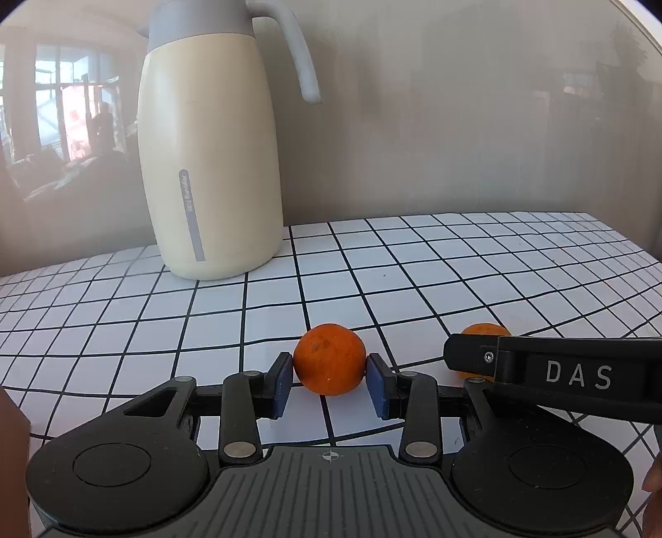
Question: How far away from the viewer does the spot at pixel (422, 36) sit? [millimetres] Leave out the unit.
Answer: 285

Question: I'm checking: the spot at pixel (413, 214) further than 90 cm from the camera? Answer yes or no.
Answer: no

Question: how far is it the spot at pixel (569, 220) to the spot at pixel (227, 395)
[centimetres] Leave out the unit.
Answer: 54.6

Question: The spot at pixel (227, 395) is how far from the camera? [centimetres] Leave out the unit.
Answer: 8.3

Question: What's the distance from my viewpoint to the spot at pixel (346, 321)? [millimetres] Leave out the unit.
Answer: 217

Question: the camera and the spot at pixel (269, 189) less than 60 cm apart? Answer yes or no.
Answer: yes

